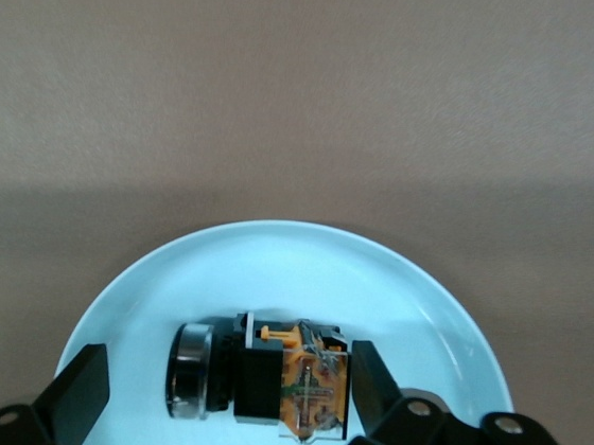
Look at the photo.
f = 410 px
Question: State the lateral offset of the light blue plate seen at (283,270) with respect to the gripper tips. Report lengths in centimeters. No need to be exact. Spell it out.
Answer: Right by two centimetres.

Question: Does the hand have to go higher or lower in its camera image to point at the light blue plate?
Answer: Up.

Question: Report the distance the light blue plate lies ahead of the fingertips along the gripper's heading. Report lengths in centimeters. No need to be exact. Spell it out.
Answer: One centimetre.

